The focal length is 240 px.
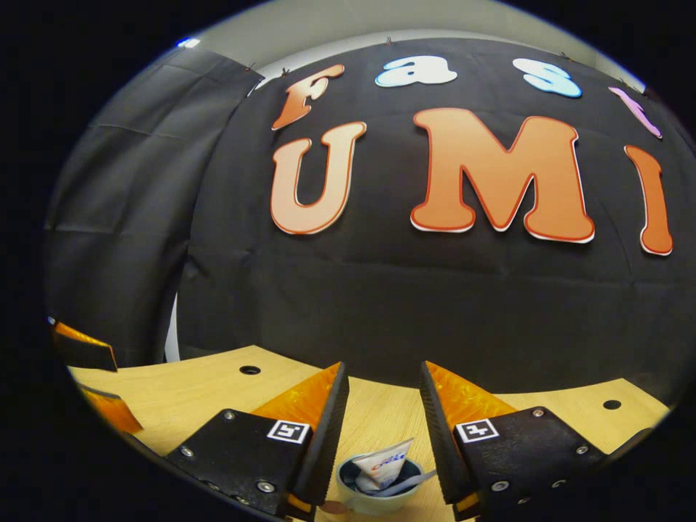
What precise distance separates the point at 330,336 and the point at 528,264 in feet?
1.510

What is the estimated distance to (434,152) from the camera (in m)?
0.385

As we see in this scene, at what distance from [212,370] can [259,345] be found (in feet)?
0.649

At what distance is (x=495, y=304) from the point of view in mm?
346

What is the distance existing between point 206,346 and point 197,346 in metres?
0.038

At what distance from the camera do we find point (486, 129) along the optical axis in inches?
12.84

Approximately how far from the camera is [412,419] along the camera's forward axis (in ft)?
0.998

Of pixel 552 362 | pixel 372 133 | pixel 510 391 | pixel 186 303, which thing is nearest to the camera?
pixel 552 362

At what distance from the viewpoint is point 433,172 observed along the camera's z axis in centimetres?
39.0

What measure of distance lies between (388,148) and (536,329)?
509 mm

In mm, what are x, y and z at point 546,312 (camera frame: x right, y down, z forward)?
(353, 104, 294)

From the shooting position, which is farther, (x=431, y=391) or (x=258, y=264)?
(x=258, y=264)

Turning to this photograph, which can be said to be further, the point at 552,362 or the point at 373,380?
the point at 373,380

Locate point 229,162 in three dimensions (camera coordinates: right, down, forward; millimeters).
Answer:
(-425, -385, 661)

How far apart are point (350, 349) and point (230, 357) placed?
362mm

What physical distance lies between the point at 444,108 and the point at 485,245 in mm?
352

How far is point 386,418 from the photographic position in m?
0.312

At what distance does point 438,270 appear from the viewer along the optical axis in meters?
0.400

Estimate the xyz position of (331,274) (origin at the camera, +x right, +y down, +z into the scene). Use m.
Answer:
(-0.037, 0.034, 0.517)

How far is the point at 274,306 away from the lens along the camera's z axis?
23.62 inches

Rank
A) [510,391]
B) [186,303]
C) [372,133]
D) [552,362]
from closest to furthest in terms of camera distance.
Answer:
1. [552,362]
2. [510,391]
3. [372,133]
4. [186,303]

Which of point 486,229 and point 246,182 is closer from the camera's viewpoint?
point 486,229

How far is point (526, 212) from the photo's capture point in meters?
0.307
